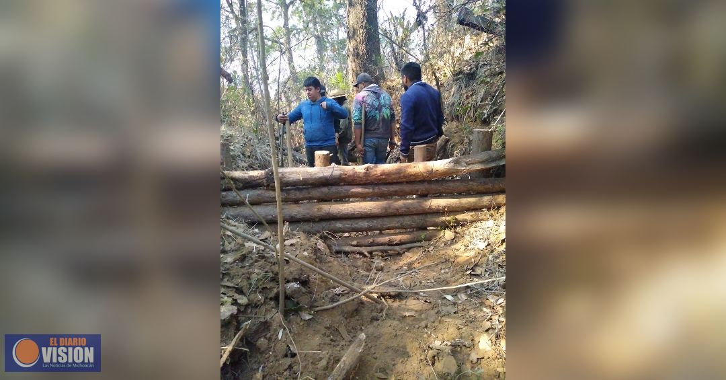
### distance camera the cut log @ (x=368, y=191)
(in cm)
around 412 cm

